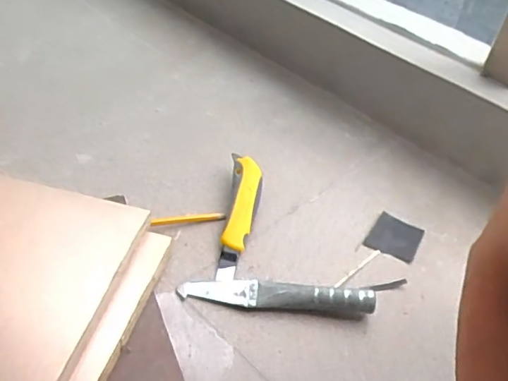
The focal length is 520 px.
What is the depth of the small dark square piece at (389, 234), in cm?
64.3
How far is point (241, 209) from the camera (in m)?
0.614
